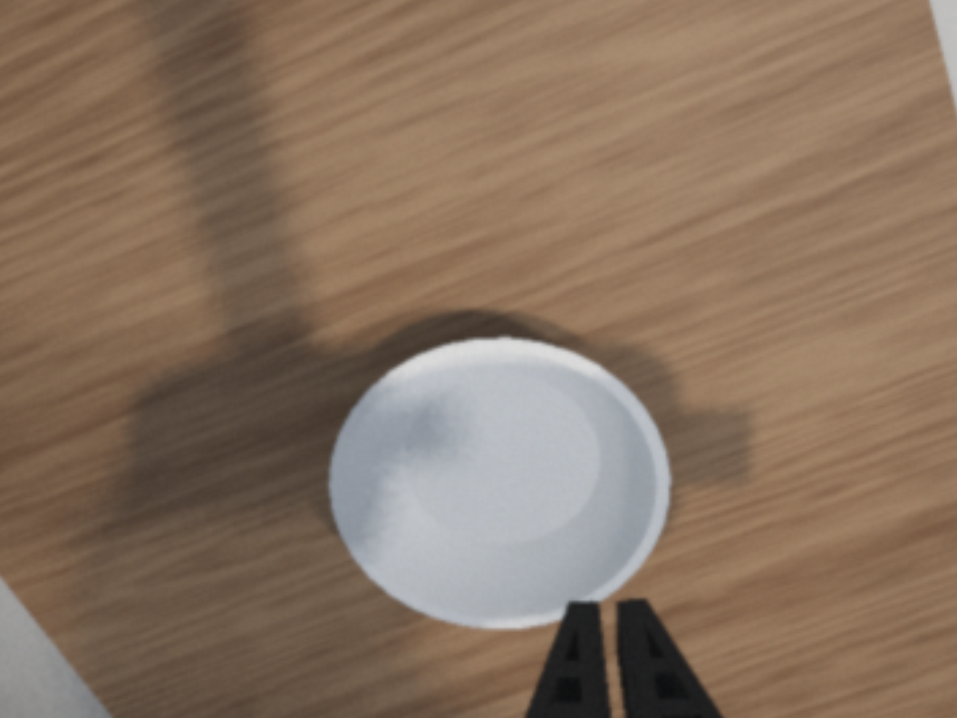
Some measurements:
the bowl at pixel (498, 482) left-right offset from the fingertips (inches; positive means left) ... +0.8
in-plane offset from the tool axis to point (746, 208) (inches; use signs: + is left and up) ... -1.4, +1.8
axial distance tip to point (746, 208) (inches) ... 2.9
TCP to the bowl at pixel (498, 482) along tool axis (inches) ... 2.5
